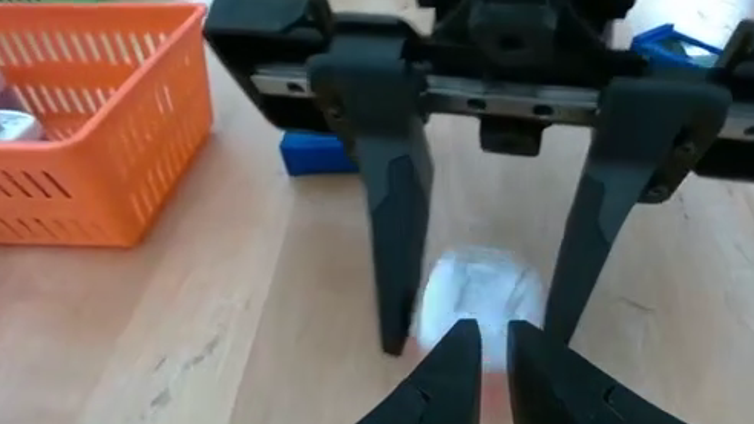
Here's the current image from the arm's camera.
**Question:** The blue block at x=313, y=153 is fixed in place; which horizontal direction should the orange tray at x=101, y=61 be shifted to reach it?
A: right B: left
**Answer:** A

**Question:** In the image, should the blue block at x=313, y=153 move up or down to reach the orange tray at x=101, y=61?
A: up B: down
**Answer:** A

